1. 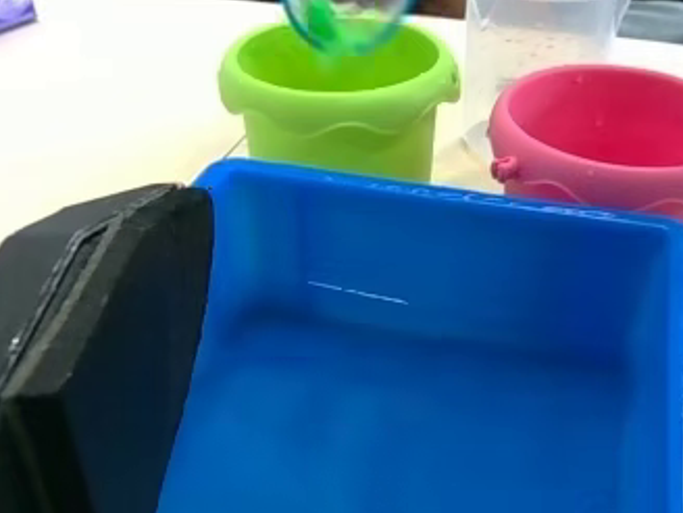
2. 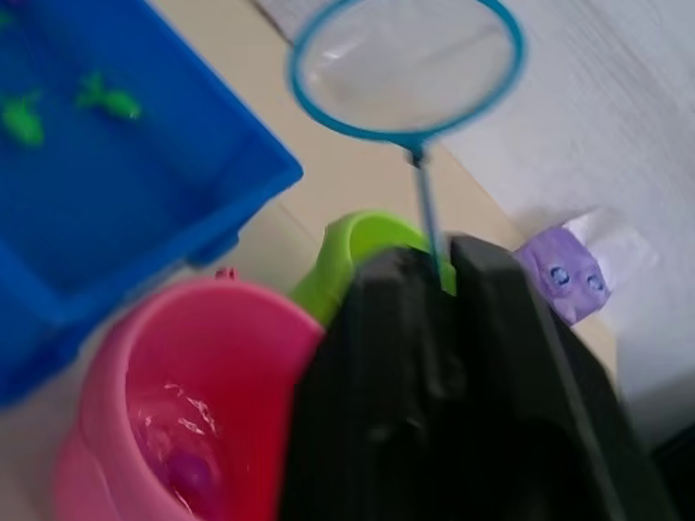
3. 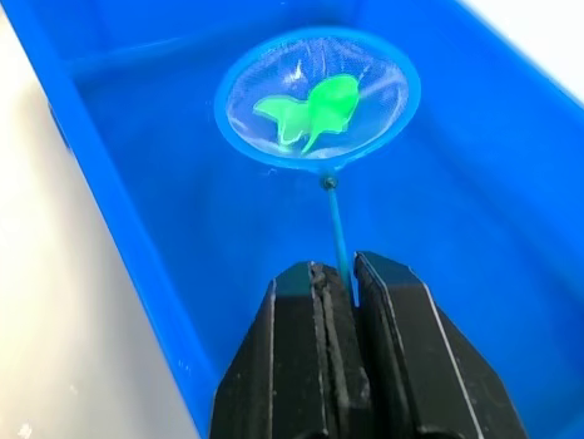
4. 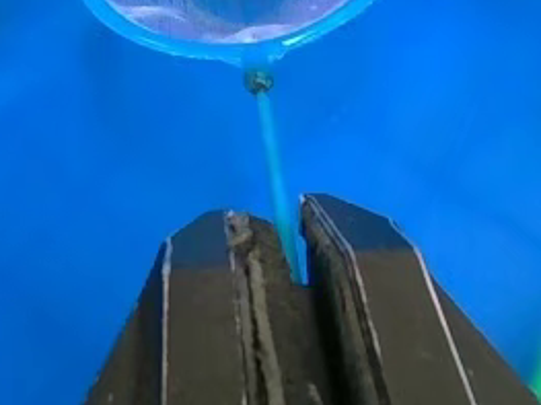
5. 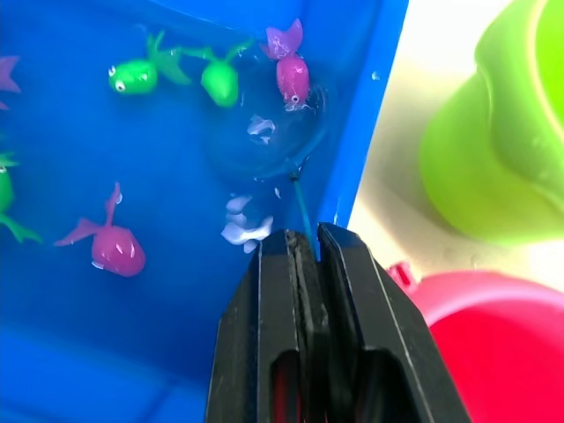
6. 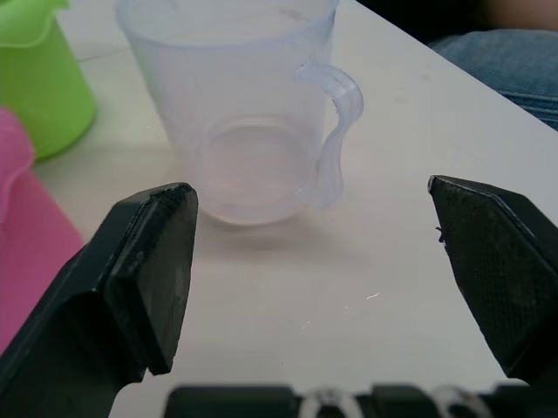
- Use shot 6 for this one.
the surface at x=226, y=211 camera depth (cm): 18.7
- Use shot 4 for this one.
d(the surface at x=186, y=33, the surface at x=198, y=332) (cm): 10.7
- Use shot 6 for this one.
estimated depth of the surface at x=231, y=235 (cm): 18.3
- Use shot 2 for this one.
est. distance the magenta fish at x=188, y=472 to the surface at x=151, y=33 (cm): 26.8
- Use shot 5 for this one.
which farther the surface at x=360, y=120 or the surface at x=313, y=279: surface at x=360, y=120
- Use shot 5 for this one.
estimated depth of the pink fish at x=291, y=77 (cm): 16.6
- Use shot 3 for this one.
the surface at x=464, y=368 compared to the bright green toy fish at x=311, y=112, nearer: surface at x=464, y=368
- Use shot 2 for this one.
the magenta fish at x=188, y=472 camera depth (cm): 25.3
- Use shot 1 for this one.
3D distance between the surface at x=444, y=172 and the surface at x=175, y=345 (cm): 38.1
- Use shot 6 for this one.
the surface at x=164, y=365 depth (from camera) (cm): 6.5
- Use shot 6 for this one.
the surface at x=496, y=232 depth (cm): 6.8
